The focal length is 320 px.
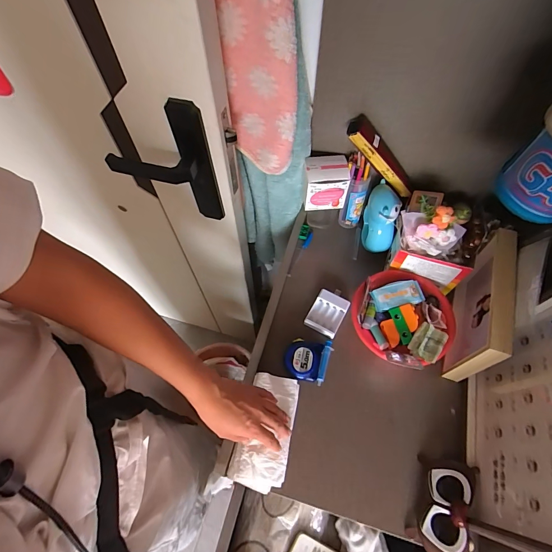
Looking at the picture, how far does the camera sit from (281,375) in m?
0.548

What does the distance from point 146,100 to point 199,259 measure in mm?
399

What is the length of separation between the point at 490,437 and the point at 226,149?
578 millimetres

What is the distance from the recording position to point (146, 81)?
40.5 cm

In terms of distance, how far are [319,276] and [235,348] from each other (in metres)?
0.431

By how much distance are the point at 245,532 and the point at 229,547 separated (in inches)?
1.43

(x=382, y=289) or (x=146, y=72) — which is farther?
(x=382, y=289)

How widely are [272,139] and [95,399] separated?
43.7 centimetres

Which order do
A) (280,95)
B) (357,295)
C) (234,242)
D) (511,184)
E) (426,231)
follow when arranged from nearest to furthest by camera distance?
(511,184), (280,95), (426,231), (357,295), (234,242)

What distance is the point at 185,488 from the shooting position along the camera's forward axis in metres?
0.471

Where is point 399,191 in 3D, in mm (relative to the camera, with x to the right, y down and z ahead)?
(236, -162, 622)

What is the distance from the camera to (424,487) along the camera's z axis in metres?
0.488

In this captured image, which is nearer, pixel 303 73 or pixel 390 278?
pixel 303 73

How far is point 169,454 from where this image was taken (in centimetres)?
43.4

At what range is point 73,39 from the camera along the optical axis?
390mm

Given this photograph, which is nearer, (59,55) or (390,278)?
(59,55)

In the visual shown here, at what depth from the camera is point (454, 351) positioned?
1.857 feet

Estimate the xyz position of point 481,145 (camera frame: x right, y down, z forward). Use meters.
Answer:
(0.332, -0.211, 0.525)

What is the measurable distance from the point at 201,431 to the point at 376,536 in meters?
0.347

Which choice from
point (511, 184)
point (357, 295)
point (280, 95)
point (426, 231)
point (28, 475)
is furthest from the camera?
point (357, 295)

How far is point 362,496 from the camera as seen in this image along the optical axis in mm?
487

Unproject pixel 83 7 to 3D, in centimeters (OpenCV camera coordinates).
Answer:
(-20.9, -29.2, 35.2)

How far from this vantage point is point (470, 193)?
59.3 centimetres
